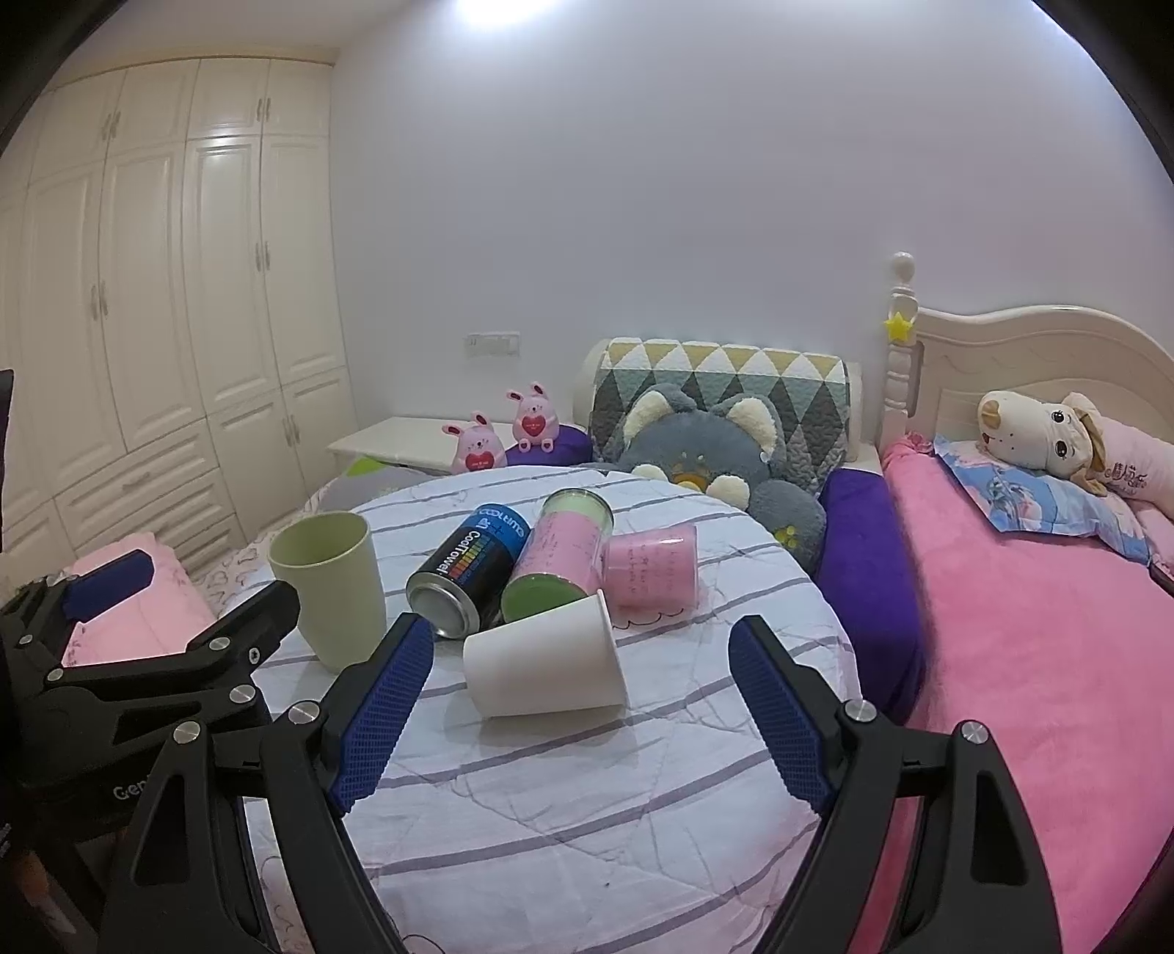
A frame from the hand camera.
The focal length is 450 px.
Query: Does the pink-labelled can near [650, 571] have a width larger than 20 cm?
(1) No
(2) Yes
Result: 1
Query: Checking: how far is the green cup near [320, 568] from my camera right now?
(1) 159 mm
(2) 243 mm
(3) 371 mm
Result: 2
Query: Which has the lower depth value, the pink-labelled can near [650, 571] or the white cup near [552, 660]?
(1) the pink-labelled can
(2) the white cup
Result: 2
